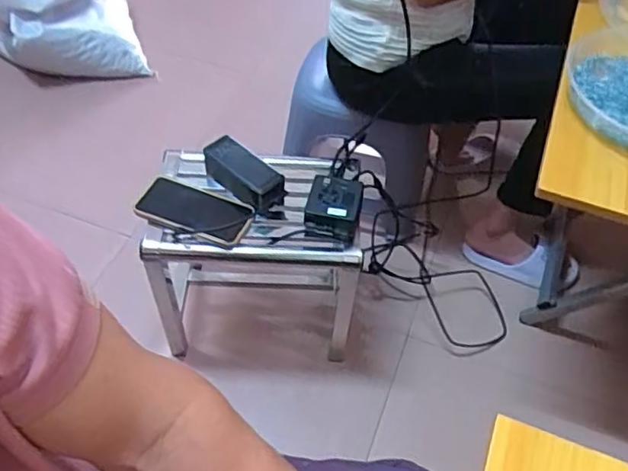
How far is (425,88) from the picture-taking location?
834mm

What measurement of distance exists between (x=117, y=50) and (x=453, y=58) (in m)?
0.693

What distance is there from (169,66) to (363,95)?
99.3 centimetres

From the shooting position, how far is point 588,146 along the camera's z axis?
71.2 centimetres

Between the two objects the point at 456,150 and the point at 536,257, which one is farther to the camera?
the point at 456,150

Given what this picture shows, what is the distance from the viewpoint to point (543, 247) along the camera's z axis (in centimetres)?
110.5

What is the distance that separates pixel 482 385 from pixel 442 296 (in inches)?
6.76

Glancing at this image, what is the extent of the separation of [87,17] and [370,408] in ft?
2.957

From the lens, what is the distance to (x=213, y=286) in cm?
104.9

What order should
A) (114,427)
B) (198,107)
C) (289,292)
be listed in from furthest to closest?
(198,107), (289,292), (114,427)

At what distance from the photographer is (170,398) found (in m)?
0.347

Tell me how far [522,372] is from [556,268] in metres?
0.215

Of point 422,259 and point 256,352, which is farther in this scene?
point 422,259

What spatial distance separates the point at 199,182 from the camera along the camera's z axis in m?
0.845

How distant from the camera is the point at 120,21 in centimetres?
121.9

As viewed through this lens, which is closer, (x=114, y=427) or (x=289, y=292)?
(x=114, y=427)

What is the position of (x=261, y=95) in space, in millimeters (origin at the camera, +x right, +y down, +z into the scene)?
(-145, -388, 1656)

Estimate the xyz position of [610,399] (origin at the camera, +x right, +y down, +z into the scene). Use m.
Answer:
(0.501, 0.277, 1.008)

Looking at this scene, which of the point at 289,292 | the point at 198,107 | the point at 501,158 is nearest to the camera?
the point at 289,292

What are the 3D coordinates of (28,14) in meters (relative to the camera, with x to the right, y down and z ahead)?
(-0.509, -0.395, 1.065)

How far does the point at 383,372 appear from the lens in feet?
3.335

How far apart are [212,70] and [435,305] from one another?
99.7 cm

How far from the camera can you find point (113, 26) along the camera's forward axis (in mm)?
1210
